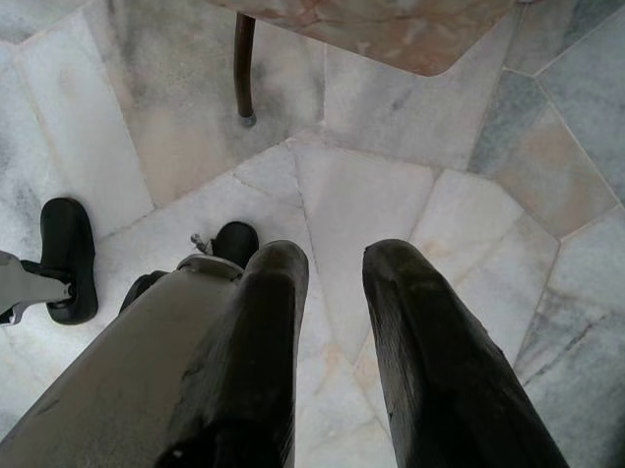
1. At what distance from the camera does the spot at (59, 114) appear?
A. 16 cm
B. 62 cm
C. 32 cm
B. 62 cm
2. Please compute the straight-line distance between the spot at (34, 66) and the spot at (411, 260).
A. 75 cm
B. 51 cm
A. 75 cm
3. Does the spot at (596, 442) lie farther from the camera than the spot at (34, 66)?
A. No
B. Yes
B. Yes
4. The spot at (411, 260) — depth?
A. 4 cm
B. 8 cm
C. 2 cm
B. 8 cm
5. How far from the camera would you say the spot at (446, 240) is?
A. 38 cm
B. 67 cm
B. 67 cm
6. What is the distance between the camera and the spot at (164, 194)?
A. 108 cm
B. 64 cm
B. 64 cm
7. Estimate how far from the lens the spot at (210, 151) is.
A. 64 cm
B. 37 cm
A. 64 cm
